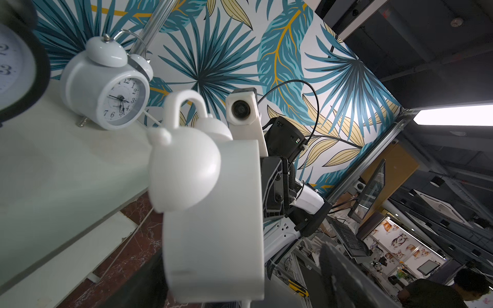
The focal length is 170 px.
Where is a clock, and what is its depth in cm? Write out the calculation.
Location: (105, 78)
Endpoints: (81, 115), (134, 54)
Span in pixels = √((134 − 81)² + (115 − 54)²) = 81 px
True span ≈ 9.7 cm
Depth = focal length × true span ÷ span in pixels = 170 × 9.7 ÷ 81 = 20.4 cm
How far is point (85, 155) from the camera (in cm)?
18.0
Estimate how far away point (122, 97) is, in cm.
22.5
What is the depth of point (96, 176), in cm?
17.1
